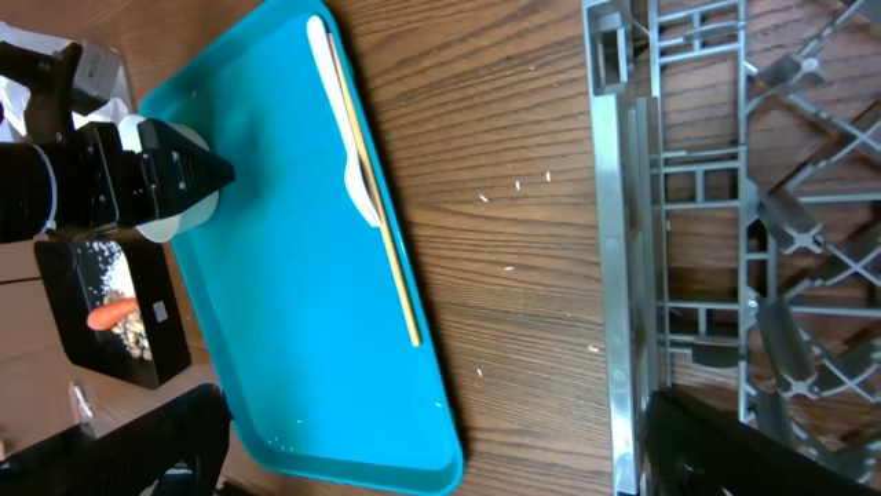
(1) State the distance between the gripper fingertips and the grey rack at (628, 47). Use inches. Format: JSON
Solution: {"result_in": 5.9}
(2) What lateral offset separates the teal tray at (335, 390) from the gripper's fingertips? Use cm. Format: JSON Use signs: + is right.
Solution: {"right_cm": -9.6}
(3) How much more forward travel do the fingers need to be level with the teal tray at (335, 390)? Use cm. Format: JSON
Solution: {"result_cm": 25.0}
